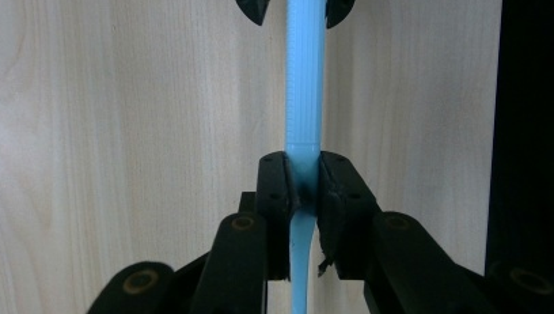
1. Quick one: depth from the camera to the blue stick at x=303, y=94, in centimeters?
8.8cm
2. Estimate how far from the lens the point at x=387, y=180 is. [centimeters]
15.1cm
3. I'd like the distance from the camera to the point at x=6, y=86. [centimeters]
16.3cm
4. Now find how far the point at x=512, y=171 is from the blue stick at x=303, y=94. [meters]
0.139m
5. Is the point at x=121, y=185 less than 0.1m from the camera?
no
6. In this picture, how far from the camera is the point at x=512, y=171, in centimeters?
15.6cm
